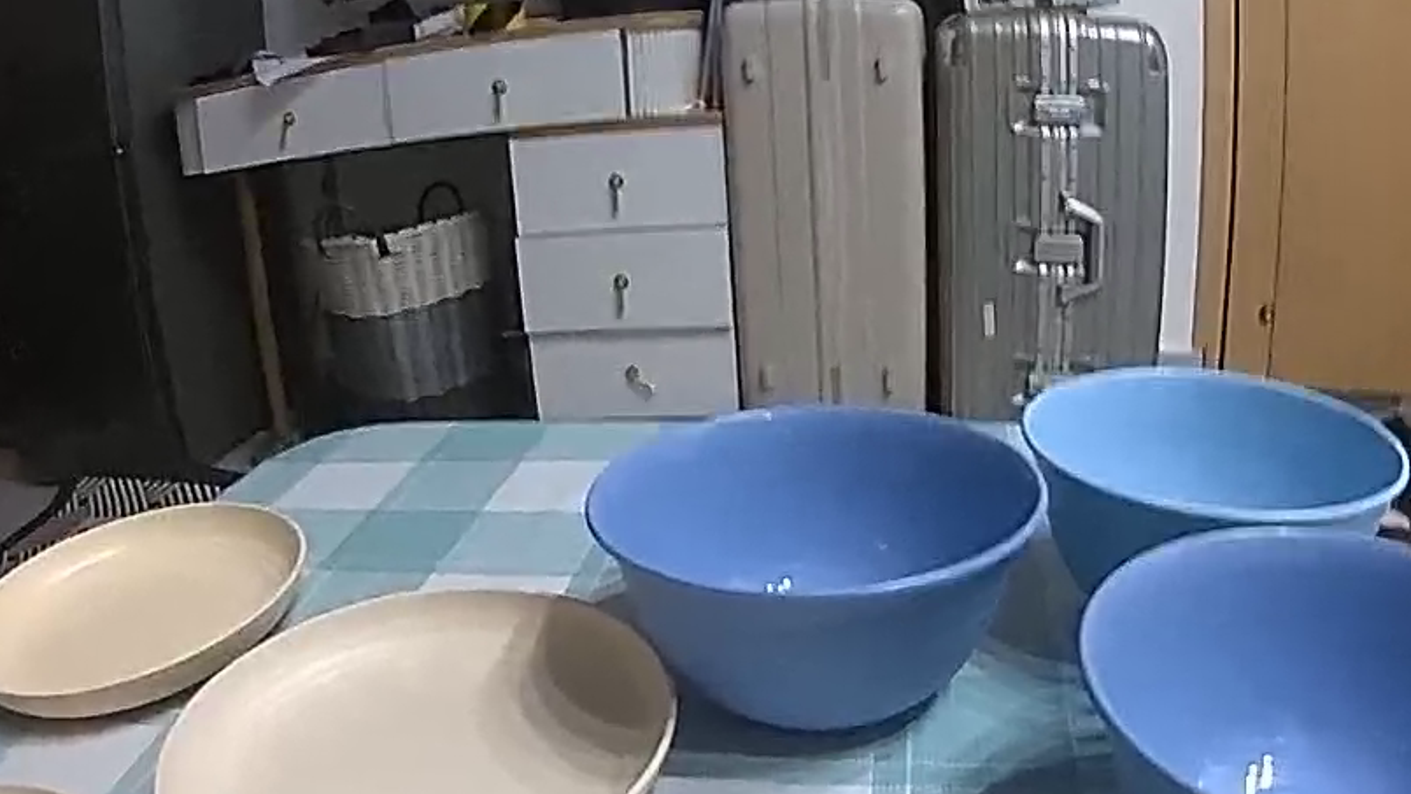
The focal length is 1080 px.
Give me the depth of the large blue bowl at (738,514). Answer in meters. ~0.453 meters
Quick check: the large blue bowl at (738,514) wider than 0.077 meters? yes
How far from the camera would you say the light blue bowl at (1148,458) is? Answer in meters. ~0.483 meters
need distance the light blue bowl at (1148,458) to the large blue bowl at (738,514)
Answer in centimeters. ~19.6 centimeters
